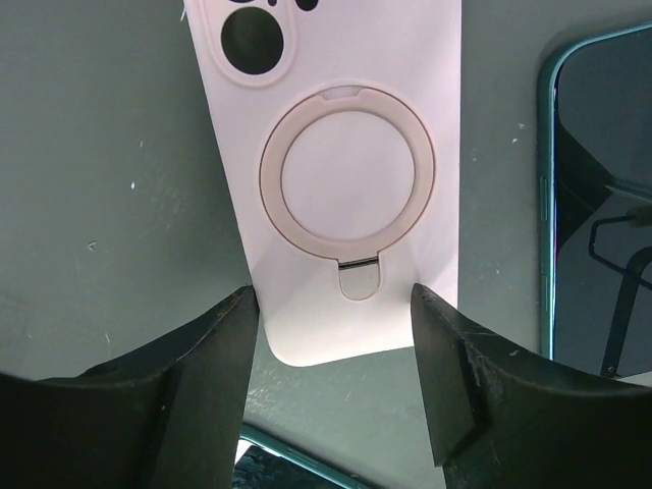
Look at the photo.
Q: The surface at (590, 293) and the surface at (290, 70): which is further from the camera?
A: The surface at (590, 293).
Q: Let me know the depth of the surface at (134, 115).
A: Around 5.0 inches.
Q: Check whether the distance from the camera to the surface at (270, 240) exceeds 7 inches.
A: Nope.
Q: The surface at (378, 108) — depth?
A: Around 4.6 inches.
Q: Depth estimate for the surface at (21, 52), please.
A: Around 4.6 inches.
Q: What's the depth of the surface at (577, 32) in this frame?
A: Around 4.9 inches.
